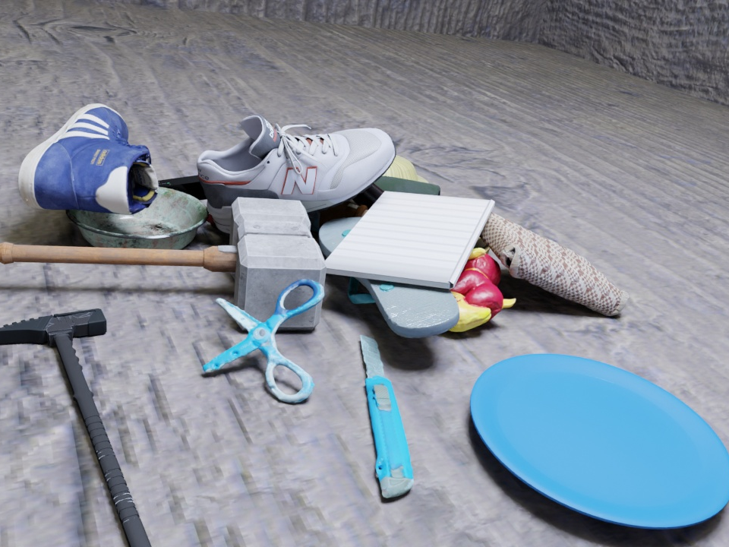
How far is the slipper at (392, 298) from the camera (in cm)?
76.6
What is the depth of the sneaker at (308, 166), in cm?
80.5
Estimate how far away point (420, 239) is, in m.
0.79
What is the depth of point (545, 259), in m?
0.83
